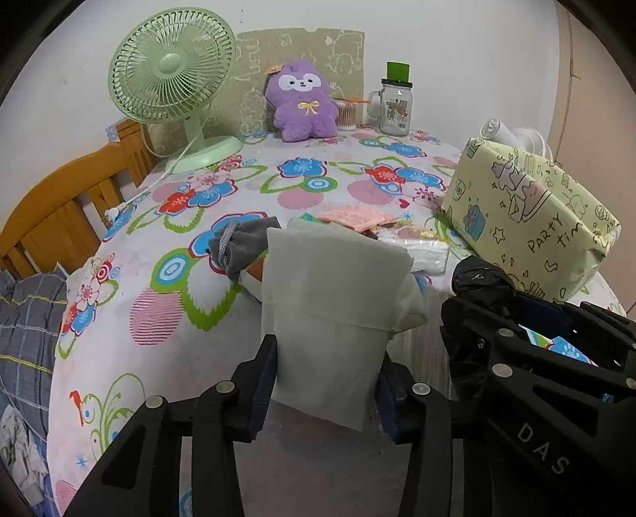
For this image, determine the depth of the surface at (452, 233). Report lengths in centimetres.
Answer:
Depth: 23.3 centimetres.
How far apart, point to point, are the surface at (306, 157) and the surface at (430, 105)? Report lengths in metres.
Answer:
Looks like 0.534 metres.
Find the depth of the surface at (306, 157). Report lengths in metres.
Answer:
It's about 0.377 metres away.
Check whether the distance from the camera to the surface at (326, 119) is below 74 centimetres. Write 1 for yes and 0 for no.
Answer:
1
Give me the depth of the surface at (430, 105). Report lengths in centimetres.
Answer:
56.9 centimetres.
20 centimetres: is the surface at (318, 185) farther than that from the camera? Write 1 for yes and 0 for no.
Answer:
1
